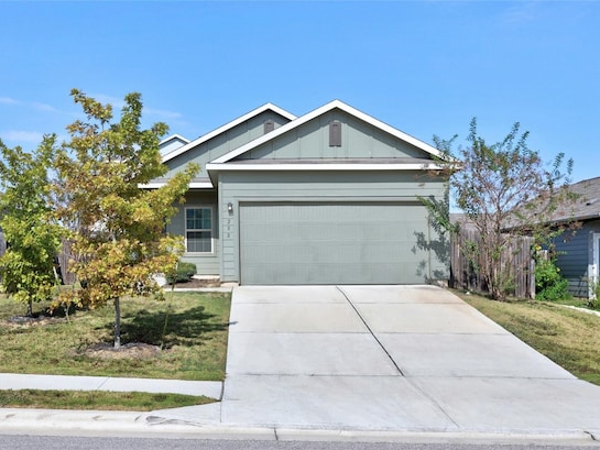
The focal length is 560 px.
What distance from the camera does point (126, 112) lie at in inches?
355

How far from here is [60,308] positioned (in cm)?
1208

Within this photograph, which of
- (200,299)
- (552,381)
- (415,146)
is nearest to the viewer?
(552,381)

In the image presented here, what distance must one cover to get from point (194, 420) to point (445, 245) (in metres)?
11.2

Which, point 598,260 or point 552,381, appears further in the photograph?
point 598,260

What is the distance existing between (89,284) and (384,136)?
9872 millimetres

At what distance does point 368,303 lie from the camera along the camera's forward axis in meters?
13.4

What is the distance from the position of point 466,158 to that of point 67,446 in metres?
12.0

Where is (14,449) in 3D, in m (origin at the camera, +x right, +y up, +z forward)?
(-2.65, -2.08, 5.12)

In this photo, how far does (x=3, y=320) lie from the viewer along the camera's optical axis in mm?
10942

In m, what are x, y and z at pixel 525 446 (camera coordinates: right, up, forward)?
(2.34, -2.30, 5.89)

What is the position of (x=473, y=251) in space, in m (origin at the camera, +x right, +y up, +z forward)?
(4.64, -0.70, 15.09)

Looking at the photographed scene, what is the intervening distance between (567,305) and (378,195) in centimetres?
647

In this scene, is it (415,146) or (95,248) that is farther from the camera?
(415,146)

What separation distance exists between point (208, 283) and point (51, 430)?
35.1ft

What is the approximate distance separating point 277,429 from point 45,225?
6.62 meters

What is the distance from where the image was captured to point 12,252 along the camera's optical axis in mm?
10686

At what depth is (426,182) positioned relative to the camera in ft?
51.8

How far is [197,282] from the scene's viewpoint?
1682 cm

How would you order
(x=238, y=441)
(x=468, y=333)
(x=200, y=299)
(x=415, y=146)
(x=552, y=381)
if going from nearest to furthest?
1. (x=238, y=441)
2. (x=552, y=381)
3. (x=468, y=333)
4. (x=200, y=299)
5. (x=415, y=146)

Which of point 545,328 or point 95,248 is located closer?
point 95,248

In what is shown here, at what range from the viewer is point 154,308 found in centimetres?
1244

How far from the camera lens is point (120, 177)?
882 cm
